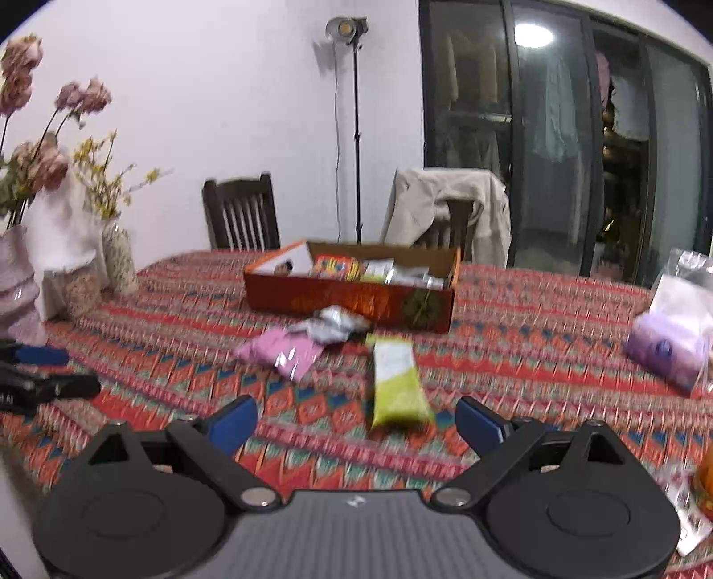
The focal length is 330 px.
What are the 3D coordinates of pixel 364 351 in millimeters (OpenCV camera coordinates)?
(8, 36, 402)

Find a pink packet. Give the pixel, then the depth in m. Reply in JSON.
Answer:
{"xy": [281, 352], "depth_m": 0.369}

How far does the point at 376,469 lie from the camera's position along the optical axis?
0.24 metres

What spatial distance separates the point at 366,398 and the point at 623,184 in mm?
3801

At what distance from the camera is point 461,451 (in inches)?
9.85

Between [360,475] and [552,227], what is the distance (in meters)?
2.50

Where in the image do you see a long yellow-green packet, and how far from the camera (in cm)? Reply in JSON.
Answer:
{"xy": [397, 388], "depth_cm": 30.4}

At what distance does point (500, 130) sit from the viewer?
1727 mm

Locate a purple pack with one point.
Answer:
[673, 352]

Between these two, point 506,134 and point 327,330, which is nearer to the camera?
point 327,330

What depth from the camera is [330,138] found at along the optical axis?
1.67 meters

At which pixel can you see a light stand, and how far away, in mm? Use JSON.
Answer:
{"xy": [357, 134], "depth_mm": 1677}

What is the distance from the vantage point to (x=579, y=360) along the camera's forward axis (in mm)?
358

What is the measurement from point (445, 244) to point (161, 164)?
1.12 m

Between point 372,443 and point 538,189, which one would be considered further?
point 538,189

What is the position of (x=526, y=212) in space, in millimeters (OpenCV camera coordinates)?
(1204, -781, 2059)

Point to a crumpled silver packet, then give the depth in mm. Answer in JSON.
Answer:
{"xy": [334, 325], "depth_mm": 392}

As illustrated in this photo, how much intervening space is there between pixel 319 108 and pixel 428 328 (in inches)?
63.99

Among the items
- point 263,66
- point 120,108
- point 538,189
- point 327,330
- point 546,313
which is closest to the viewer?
point 327,330

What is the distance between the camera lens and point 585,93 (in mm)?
1476

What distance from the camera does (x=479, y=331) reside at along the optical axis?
0.44 meters

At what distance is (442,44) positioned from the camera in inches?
60.38
